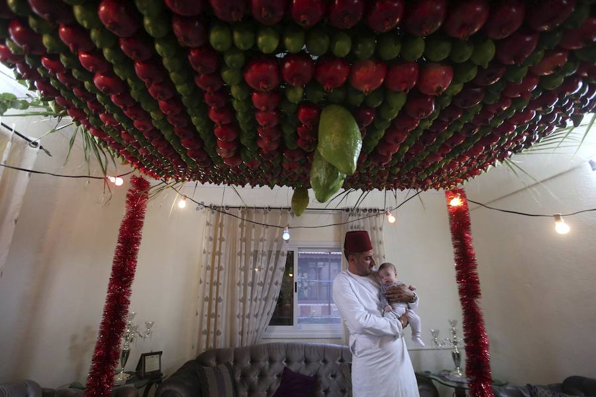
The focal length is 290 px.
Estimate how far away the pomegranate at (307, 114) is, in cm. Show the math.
Edges: (297, 114), (319, 114)
Real size ≈ 5.2 cm
Size in the image = 319 - 297 = 22 px
Distance from the camera = focal length * real size / size in the image = 290 * 5.2 / 22 = 68.5 cm
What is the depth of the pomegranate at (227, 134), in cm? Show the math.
Edges: (214, 132), (237, 132)
Real size ≈ 6.1 cm
Size in the image = 237 - 214 = 23 px
Distance from the camera = focal length * real size / size in the image = 290 * 6.1 / 23 = 76.9 cm
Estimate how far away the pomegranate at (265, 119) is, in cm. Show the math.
Edges: (255, 118), (279, 118)
Real size ≈ 5.7 cm
Size in the image = 279 - 255 = 24 px
Distance from the camera = focal length * real size / size in the image = 290 * 5.7 / 24 = 68.9 cm
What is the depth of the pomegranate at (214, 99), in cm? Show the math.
Edges: (203, 98), (228, 98)
Real size ≈ 5.5 cm
Size in the image = 228 - 203 = 25 px
Distance from the camera = focal length * real size / size in the image = 290 * 5.5 / 25 = 63.8 cm
